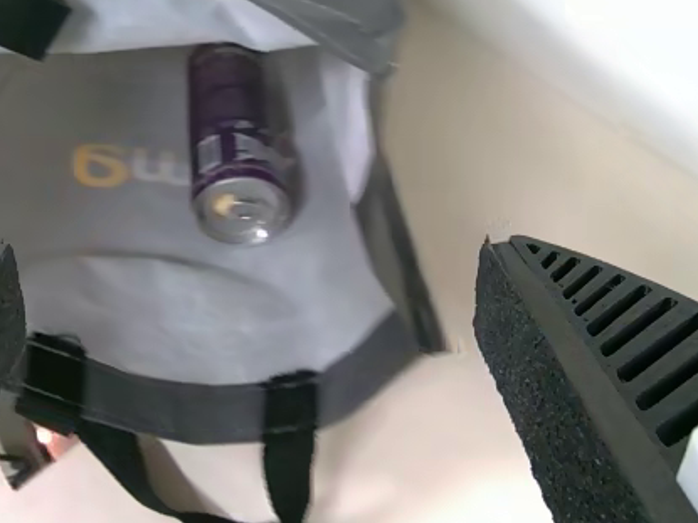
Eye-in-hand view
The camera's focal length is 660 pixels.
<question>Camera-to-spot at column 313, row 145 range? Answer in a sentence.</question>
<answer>Judging by eye, the spot at column 313, row 145 is 18.0 inches from the camera.</answer>
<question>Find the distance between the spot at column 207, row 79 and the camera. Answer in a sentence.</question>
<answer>Relative to the camera, the spot at column 207, row 79 sits at a depth of 16.8 inches.</answer>
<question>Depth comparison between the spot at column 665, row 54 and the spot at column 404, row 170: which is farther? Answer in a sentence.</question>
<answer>Of the two, the spot at column 665, row 54 and the spot at column 404, row 170, the farther is the spot at column 404, row 170.</answer>
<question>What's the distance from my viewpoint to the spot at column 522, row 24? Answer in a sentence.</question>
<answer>Judging by eye, the spot at column 522, row 24 is 18.3 inches from the camera.</answer>
